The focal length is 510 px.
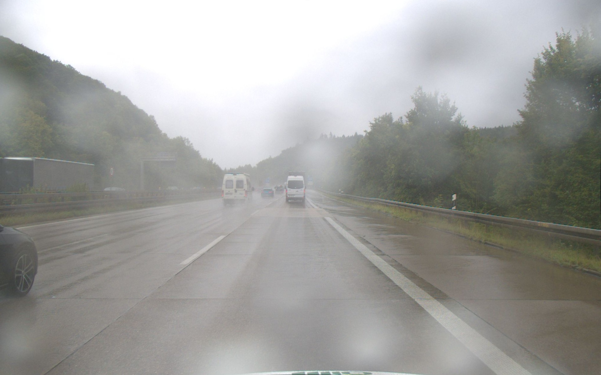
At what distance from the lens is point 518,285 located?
7.93 m

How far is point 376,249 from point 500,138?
3994 cm

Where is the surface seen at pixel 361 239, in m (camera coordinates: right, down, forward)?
(1.63, 1.55, 14.83)

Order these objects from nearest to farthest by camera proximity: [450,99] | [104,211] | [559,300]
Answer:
[559,300] < [104,211] < [450,99]

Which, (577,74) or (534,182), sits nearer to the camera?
(577,74)

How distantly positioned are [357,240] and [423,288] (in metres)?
7.34

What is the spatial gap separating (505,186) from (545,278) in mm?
14691

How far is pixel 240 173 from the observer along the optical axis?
37.9 meters

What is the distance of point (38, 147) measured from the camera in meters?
71.1

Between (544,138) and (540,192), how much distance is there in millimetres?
2046

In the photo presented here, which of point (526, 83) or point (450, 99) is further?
point (450, 99)

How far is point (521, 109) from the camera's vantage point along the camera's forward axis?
21.4 metres

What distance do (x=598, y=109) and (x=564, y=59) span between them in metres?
2.11

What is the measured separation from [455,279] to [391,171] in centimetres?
4214

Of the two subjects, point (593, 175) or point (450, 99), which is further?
point (450, 99)

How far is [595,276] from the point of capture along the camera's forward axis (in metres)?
9.05

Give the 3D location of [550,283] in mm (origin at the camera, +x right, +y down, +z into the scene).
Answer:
(3888, 1506, 8033)

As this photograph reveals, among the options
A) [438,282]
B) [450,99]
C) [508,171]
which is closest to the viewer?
[438,282]

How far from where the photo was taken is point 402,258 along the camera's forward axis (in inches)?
431

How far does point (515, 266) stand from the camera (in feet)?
33.0

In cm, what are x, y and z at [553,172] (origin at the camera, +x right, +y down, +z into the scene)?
(920, -44, 1876)

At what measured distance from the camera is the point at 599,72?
1631cm

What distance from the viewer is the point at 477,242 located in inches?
593
